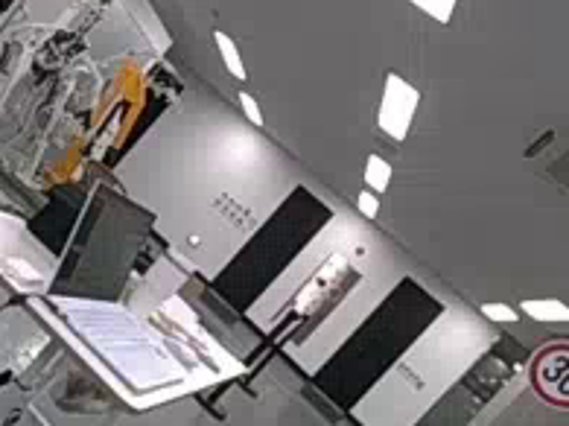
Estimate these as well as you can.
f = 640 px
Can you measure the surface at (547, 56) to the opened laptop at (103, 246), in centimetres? ~293.0 cm
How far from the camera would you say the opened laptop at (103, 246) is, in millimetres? Close to 1224 mm.
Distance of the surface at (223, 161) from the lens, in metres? About 8.779 m from the camera.
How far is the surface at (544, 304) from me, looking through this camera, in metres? Estimated at 7.075 m.
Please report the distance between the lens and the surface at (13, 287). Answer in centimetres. Depth: 101.4 cm.
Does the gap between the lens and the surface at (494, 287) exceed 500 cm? Yes
